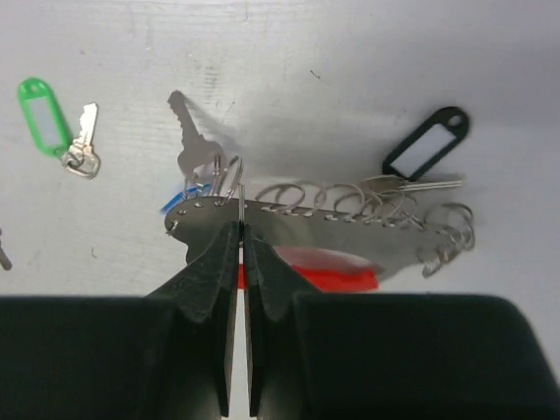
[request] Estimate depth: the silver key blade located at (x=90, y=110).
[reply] Approximately 230mm.
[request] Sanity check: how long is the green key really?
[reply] Approximately 49mm.
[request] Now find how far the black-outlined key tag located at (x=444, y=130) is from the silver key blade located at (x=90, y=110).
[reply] Approximately 196mm.
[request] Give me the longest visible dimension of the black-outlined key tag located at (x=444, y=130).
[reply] Approximately 46mm.
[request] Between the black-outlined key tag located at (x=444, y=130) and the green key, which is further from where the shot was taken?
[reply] The green key.
